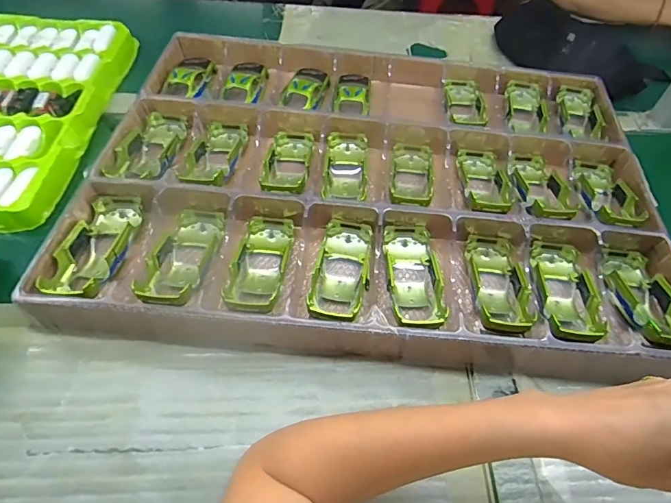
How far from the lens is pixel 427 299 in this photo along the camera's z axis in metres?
0.444

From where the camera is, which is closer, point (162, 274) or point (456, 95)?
point (162, 274)

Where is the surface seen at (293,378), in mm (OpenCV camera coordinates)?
(-38, 120, 411)

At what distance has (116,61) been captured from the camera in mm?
670

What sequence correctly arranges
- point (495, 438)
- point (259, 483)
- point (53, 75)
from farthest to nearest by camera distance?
point (53, 75)
point (259, 483)
point (495, 438)

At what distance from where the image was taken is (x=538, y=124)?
0.620 metres

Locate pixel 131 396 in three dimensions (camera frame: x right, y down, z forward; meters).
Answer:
(-0.181, 0.130, 0.403)

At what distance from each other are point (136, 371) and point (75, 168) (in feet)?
1.012

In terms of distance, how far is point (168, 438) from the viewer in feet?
1.247

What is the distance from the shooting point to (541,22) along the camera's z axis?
75.3cm

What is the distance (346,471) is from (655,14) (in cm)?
96.6

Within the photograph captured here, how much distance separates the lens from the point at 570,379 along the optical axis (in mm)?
407

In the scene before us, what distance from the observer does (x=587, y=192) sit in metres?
0.516

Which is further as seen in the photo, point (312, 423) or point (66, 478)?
point (66, 478)

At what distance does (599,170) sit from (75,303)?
636 mm

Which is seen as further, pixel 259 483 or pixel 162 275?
pixel 162 275

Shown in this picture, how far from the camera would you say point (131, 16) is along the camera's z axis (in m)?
0.890

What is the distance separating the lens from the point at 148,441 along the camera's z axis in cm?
37.9

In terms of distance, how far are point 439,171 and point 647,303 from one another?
0.921ft

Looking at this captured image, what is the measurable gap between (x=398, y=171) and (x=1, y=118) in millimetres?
518

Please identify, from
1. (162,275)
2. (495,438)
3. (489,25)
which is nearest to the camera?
(495,438)

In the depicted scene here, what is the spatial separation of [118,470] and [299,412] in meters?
0.150

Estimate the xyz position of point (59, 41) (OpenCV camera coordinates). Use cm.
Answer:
(-42.3, -32.5, 70.4)
